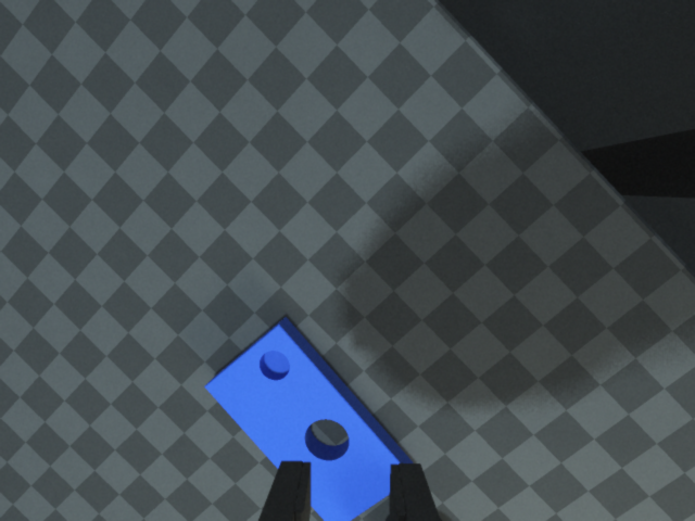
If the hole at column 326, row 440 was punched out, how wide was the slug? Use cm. ~2.5 centimetres.
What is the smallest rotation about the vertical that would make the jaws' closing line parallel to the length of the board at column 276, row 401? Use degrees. ~48 deg.
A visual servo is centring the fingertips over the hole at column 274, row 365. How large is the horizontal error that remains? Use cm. ~5.2 centimetres.
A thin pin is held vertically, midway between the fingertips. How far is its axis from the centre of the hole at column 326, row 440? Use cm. ~4.9 centimetres.
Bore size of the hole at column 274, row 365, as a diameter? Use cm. ~1.7 centimetres.
